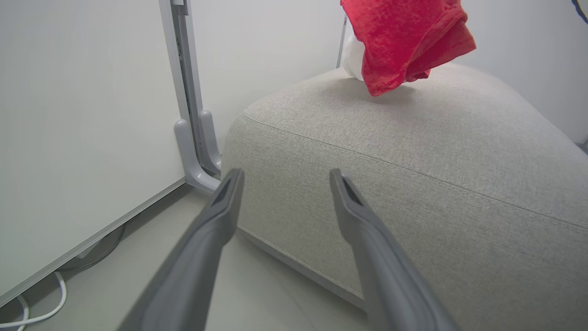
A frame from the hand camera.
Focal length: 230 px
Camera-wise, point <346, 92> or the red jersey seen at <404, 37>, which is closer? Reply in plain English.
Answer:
Of point <346, 92> and the red jersey seen at <404, 37>, the one in front from the camera's view is the red jersey seen at <404, 37>.
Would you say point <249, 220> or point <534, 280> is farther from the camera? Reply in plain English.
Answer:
Between point <534, 280> and point <249, 220>, the one that lies farther from the camera is point <249, 220>.
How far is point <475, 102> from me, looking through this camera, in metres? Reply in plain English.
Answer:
By my estimate, point <475, 102> is 0.379 m from the camera.
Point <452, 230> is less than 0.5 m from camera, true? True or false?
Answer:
true
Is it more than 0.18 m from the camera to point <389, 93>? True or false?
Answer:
true
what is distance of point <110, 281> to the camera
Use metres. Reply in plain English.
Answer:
The scene depth at point <110, 281> is 0.452 m.
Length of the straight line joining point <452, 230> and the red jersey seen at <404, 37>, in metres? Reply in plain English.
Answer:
A string stretched from point <452, 230> to the red jersey seen at <404, 37> would measure 0.257 m.
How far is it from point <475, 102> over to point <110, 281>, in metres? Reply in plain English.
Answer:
The direct distance between point <475, 102> and point <110, 281> works out to 0.784 m.
